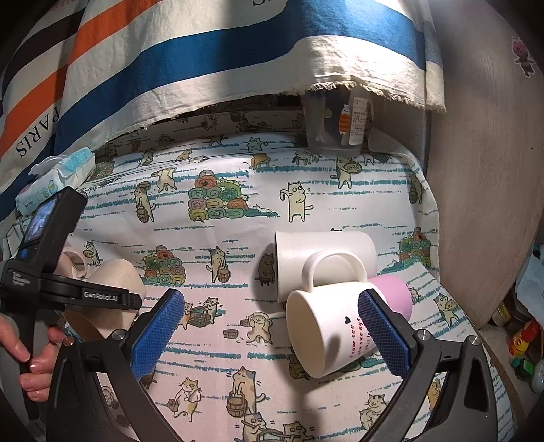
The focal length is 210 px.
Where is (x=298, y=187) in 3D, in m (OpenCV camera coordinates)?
(0.032, -0.051, 0.249)

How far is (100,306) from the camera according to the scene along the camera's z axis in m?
0.11

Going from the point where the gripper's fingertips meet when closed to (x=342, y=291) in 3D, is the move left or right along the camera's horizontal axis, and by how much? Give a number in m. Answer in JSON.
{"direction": "right", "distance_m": 0.055}

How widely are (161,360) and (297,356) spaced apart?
141 millimetres

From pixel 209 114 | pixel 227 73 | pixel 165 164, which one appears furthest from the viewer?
pixel 209 114

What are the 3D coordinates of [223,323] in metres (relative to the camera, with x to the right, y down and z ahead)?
(-0.054, 0.105, 0.213)

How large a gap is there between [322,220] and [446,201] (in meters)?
0.19

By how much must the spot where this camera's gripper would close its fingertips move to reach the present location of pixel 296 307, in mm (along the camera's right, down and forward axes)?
(20, 29, 37)

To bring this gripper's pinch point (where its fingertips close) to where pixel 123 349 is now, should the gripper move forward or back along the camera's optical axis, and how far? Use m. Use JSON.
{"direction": "back", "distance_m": 0.074}

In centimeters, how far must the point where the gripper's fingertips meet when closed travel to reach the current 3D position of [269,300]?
12.6

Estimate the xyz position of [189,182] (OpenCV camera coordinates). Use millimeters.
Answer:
(-98, -55, 231)

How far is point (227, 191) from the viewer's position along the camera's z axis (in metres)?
0.24

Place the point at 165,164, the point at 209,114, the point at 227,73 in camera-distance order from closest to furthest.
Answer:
1. the point at 227,73
2. the point at 165,164
3. the point at 209,114

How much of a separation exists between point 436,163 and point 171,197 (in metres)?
0.37

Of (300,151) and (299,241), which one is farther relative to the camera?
(300,151)

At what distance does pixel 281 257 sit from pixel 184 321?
0.452 ft

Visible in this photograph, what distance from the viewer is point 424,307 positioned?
201 millimetres

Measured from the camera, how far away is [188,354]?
0.571 feet

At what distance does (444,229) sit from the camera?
0.22 metres

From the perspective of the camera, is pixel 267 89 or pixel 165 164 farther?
pixel 165 164

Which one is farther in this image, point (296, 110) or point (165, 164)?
point (296, 110)

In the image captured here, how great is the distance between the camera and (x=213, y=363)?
6.55 inches

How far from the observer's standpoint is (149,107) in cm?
20.4

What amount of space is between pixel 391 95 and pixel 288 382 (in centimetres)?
29.0

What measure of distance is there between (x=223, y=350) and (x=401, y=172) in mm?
318

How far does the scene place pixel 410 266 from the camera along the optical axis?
0.859 ft

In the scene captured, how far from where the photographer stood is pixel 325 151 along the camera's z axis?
0.24 meters
